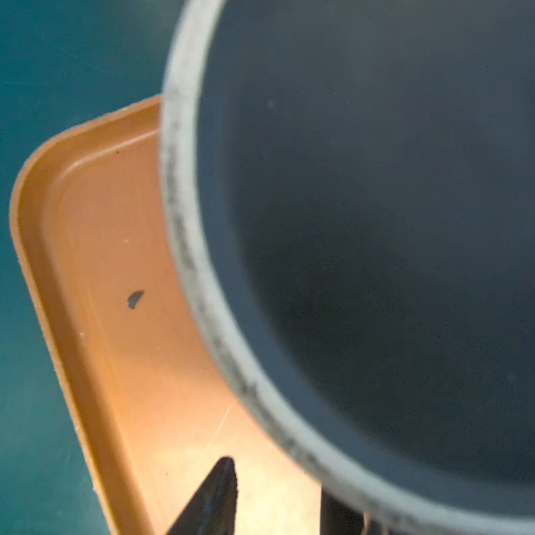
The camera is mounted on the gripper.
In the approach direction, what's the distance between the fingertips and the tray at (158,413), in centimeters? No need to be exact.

5 cm

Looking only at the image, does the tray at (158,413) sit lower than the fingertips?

no

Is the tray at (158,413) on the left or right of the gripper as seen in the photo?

left

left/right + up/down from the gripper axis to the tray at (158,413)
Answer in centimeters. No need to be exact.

7 cm left, 3 cm down

